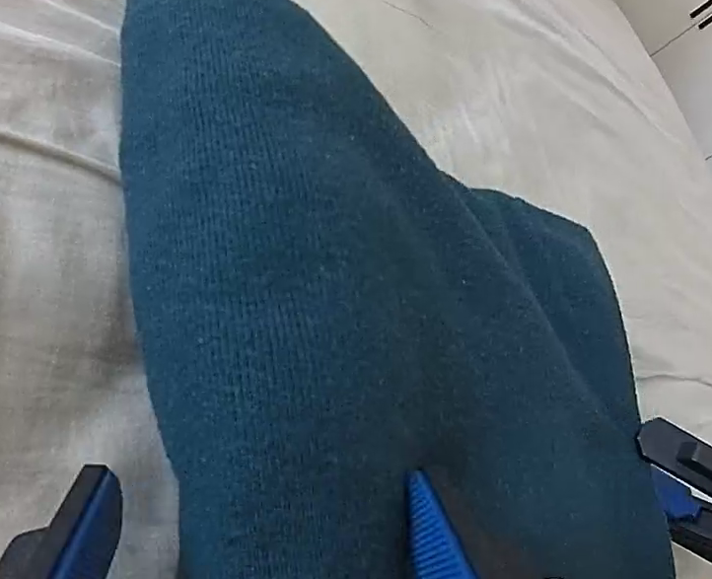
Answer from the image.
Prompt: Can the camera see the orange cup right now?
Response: no

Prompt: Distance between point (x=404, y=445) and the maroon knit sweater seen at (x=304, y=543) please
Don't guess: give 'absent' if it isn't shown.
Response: absent

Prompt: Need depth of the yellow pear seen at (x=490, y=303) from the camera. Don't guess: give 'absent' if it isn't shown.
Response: absent

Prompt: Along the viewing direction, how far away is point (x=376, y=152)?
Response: 16.4 centimetres

